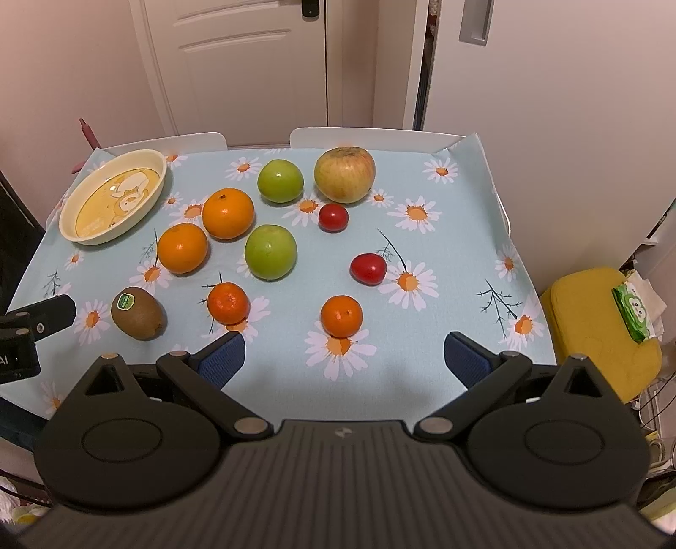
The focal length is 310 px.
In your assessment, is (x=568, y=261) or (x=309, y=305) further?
(x=568, y=261)

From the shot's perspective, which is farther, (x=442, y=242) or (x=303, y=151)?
(x=303, y=151)

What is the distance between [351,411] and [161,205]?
0.37m

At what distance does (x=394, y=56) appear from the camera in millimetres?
555

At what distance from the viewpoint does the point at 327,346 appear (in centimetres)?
27.8

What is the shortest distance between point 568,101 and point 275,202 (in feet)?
1.78

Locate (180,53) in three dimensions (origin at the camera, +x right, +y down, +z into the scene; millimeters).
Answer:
(-697, -890, 1013)

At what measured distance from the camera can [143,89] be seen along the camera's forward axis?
1070 millimetres

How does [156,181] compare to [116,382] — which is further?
[156,181]

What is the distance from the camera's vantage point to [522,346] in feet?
0.89

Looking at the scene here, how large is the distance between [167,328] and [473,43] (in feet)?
1.83

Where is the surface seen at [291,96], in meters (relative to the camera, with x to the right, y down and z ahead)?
(-0.218, -0.704, 1.224)

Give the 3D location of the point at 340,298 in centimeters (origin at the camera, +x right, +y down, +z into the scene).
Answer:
(-0.1, 3.4, 27.6)

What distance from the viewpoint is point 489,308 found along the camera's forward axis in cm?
30.0

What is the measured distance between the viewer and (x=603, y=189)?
1.821ft

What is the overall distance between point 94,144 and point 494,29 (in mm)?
832

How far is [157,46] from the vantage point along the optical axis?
0.96 m

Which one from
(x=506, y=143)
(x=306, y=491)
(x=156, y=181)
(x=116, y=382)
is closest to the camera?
(x=306, y=491)

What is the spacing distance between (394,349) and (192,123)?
1491 millimetres

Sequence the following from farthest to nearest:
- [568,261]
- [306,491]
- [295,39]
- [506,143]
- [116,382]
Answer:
[295,39] > [568,261] > [506,143] > [116,382] > [306,491]

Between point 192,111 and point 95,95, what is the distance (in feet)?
1.73

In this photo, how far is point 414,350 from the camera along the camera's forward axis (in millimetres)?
275

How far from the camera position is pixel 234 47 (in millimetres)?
1022
